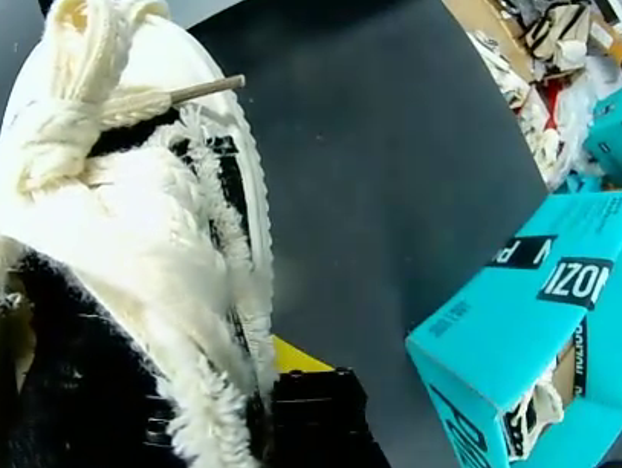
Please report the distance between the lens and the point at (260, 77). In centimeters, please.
27.7 centimeters
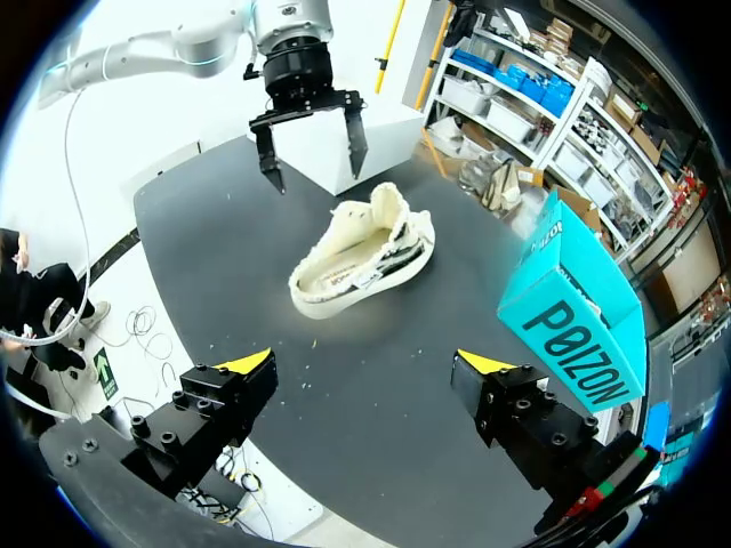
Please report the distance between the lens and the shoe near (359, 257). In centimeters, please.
36.3 centimeters
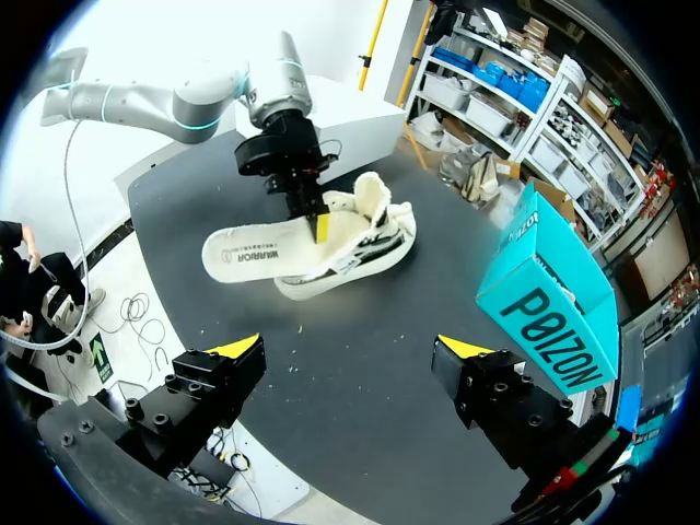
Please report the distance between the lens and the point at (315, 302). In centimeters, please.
33.1 centimeters
